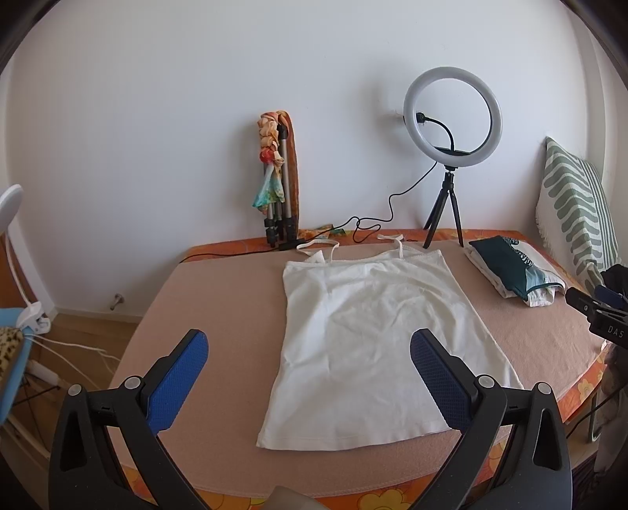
Determine the distance from pixel column 461, row 343 to pixel column 363, row 407.
[A] 32.1cm
[B] 55.0cm
[C] 18.8cm
Answer: C
Is pixel column 245, row 328 in excess of 64cm from the lens?
[A] No
[B] Yes
Answer: A
I'm trying to figure out if pixel column 363, row 407 or pixel column 225, row 294 is closer to the camera. Which?
[A] pixel column 363, row 407
[B] pixel column 225, row 294
Answer: A
Which sits further from the lens, pixel column 287, row 328 or pixel column 390, row 365?
[A] pixel column 287, row 328
[B] pixel column 390, row 365
Answer: A
Based on this photo, what's the distance between pixel column 245, row 328 and pixel column 225, row 294?
[A] 11.1cm
[B] 7.1cm
Answer: A
In terms of distance from the camera, does pixel column 440, row 398 exceed pixel column 461, row 343?
[A] Yes
[B] No
Answer: B
What is the true 3D distance from pixel column 440, row 398 to pixel column 390, row 365?
[A] 75.4cm
[B] 43.1cm
[C] 24.6cm
Answer: C
